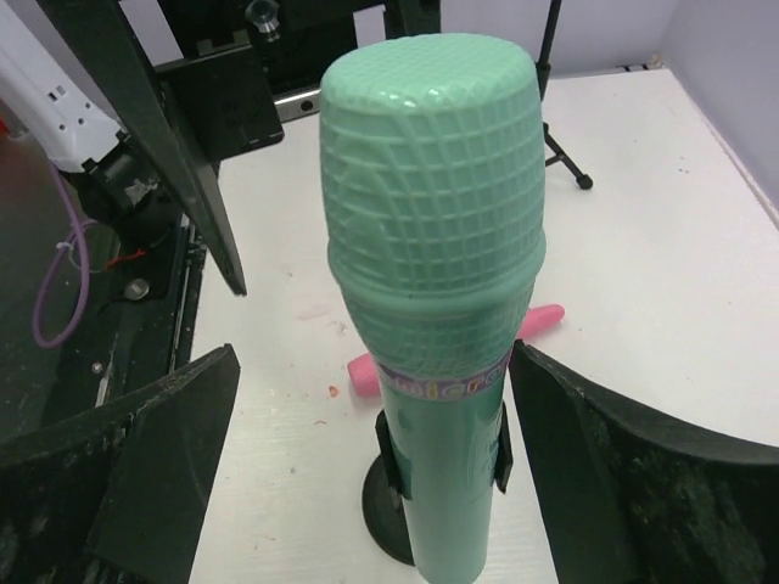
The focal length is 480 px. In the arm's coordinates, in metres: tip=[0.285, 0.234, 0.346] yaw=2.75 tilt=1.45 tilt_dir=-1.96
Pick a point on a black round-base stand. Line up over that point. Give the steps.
Black round-base stand: pixel (385, 517)
Where the gripper would land: (373, 357)
Error right in the picture ≈ -0.008 m (as if seen from straight overhead; perspective puts the point's pixel right of the landing spot)
Error up in the picture ≈ -0.001 m
Picture right, in the arm's axes = (cos(yaw), sin(yaw)) = (cos(2.75), sin(2.75)) = (-0.924, 0.382)
Picture up, in the arm's axes = (-sin(yaw), cos(yaw)) = (-0.382, -0.924)
Move = error right × picture right + error up × picture up = -0.008 × (-0.924, 0.382) + (-0.001) × (-0.382, -0.924) = (0.008, -0.002) m
New position = tip + move = (0.285, 0.234) + (0.008, -0.002) = (0.293, 0.232) m
Length of the move = √(0.008² + (-0.002)²) = 0.008 m
Lined up already (within 0.02 m)? 0.008 < 0.02, so yes
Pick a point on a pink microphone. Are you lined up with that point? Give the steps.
Pink microphone: pixel (539, 319)
Where the gripper would land: (373, 357)
Error right in the picture ≈ 0.154 m
Error up in the picture ≈ 0.186 m
Picture right, in the arm's axes = (cos(yaw), sin(yaw)) = (cos(2.75), sin(2.75)) = (-0.924, 0.382)
Picture up, in the arm's axes = (-sin(yaw), cos(yaw)) = (-0.382, -0.924)
Move = error right × picture right + error up × picture up = 0.154 × (-0.924, 0.382) + 0.186 × (-0.382, -0.924) = (-0.213, -0.113) m
New position = tip + move = (0.285, 0.234) + (-0.213, -0.113) = (0.072, 0.121) m
Length of the move = √((-0.213)² + (-0.113)²) = 0.241 m
Lined up (within 0.02 m)? 0.241 ≥ 0.02, so no
